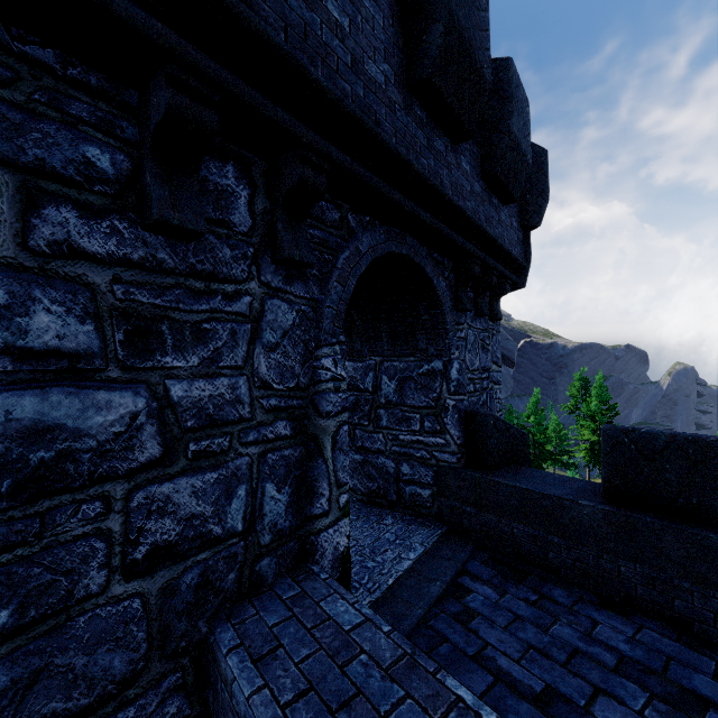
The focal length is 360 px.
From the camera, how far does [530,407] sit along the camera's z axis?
3606 cm

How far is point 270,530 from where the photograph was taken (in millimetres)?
2936

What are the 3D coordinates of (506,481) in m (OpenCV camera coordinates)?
(2.09, 1.74, 5.09)

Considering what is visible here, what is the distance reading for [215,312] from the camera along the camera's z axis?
2576mm

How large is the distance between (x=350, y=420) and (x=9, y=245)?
5834 millimetres

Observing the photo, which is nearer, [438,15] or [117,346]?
[117,346]

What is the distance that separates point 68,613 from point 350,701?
154cm

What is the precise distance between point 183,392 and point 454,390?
4.40 metres

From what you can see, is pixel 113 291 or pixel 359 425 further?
pixel 359 425

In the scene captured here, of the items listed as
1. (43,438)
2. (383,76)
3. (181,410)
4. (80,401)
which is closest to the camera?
(43,438)

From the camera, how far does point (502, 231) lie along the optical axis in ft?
22.7

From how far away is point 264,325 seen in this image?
2.92m

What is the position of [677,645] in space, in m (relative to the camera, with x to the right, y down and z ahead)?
(3.07, 2.77, 3.47)

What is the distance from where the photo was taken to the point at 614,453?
428 centimetres

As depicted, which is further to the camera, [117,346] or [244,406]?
[244,406]

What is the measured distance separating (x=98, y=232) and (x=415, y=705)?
3053mm

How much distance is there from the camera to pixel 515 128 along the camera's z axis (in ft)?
18.8

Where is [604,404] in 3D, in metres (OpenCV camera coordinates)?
(25.41, 4.71, 37.22)

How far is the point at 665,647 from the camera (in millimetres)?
3438

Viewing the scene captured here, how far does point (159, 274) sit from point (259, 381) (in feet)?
3.44

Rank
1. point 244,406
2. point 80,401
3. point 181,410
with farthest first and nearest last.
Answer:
point 244,406 > point 181,410 > point 80,401

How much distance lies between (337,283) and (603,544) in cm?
424

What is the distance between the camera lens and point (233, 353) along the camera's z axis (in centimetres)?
269
